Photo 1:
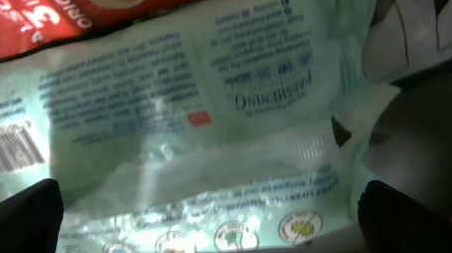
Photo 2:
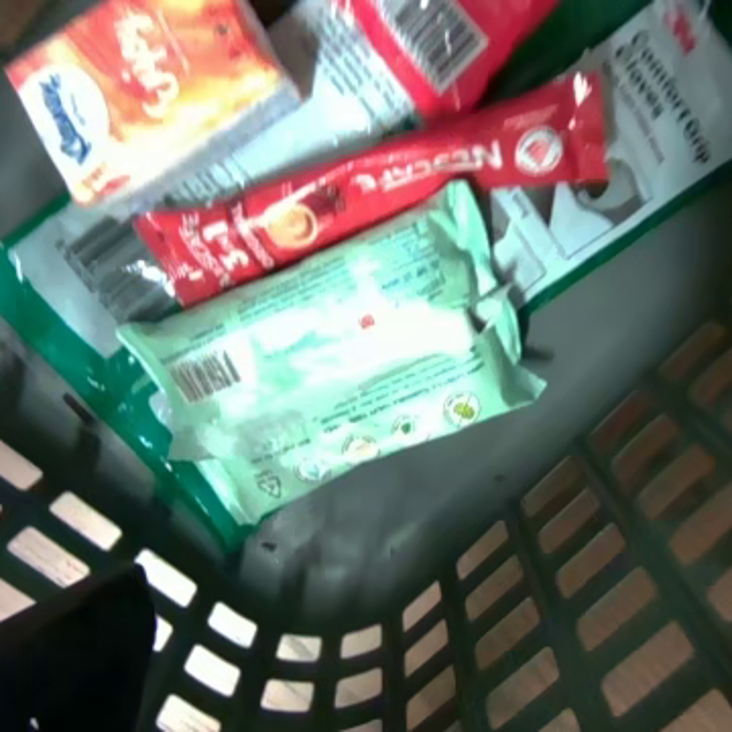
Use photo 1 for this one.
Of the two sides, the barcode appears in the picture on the left.
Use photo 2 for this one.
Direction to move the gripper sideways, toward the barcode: left.
